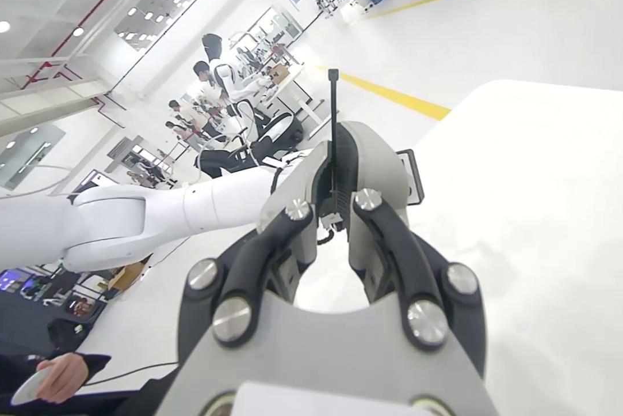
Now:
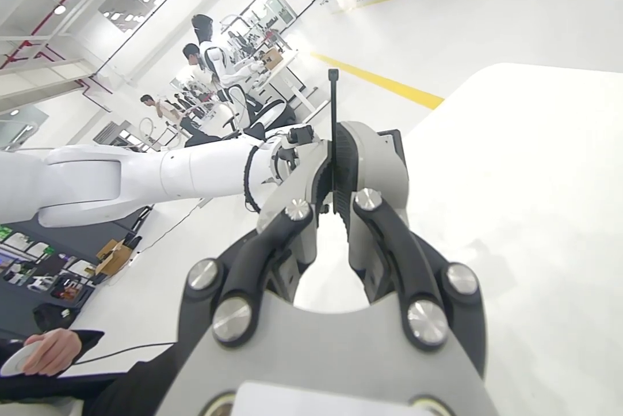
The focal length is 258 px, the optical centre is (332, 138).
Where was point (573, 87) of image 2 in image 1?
[568, 105]
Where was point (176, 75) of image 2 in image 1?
[187, 90]
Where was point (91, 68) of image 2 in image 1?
[106, 86]
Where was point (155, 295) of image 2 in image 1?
[166, 310]
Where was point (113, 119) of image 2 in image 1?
[126, 135]
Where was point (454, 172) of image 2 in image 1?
[455, 190]
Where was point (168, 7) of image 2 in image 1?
[179, 26]
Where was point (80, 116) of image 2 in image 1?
[95, 132]
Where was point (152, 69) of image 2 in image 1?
[164, 85]
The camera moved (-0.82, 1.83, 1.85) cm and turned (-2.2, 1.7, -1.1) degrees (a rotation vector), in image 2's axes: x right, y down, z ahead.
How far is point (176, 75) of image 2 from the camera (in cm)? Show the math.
Same point in image 1: (187, 90)
Lens distortion: small
With the camera's turn undone = (187, 90) rotated by (2.2, -1.7, 1.1) degrees = (177, 76)
Disparity in x = 177 - 176 = 1 px, too small to triangulate
Depth by eye ≈ 568.3 cm
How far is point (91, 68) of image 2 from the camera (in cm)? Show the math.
Same point in image 1: (106, 86)
Lens distortion: small
With the camera's turn undone = (106, 86) rotated by (2.2, -1.7, 1.1) degrees = (91, 69)
Disparity in y = 69 - 68 = 1 px, too small to triangulate
Depth by eye ≈ 539.3 cm
